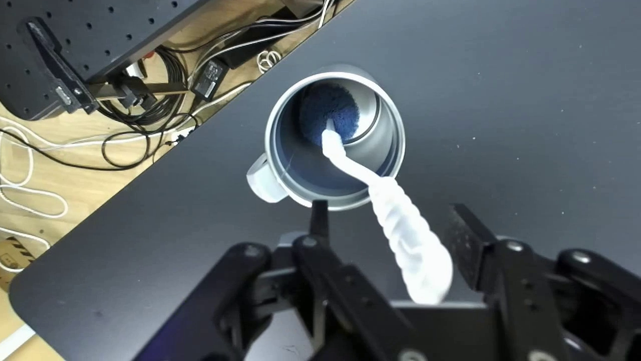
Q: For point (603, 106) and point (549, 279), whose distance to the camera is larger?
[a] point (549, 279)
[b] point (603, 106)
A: b
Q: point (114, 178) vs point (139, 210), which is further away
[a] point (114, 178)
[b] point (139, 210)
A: a
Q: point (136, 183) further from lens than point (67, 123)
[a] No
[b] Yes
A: a
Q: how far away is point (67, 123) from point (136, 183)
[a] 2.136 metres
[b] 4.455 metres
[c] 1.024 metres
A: c
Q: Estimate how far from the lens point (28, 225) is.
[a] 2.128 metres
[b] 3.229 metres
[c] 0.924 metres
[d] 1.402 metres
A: d
